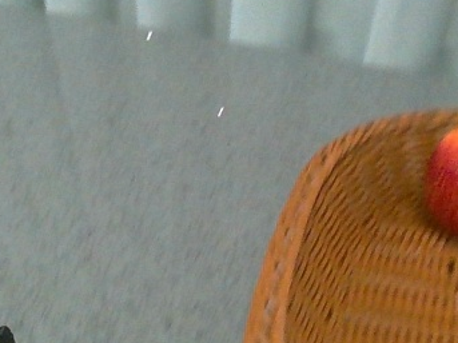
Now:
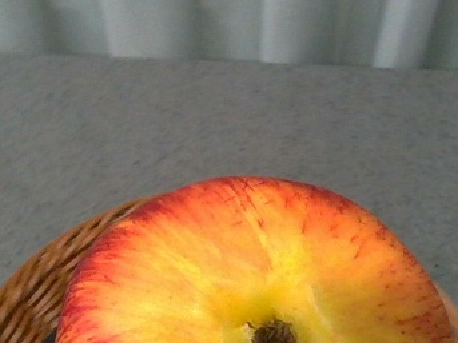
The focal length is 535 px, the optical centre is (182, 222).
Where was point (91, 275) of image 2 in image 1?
moved
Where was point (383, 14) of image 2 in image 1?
out of view
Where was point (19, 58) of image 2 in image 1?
[276, 45]
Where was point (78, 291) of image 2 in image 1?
moved
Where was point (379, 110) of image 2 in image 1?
out of view
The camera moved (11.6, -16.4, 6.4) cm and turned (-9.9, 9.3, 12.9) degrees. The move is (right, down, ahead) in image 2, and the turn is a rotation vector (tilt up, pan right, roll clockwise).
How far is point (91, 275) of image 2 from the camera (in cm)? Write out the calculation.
Match in image 1: it moved, so can't triangulate
Estimated depth ≈ 7.8 cm
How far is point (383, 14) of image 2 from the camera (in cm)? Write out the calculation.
Match in image 1: out of view, so can't triangulate
Estimated depth ≈ 44.3 cm
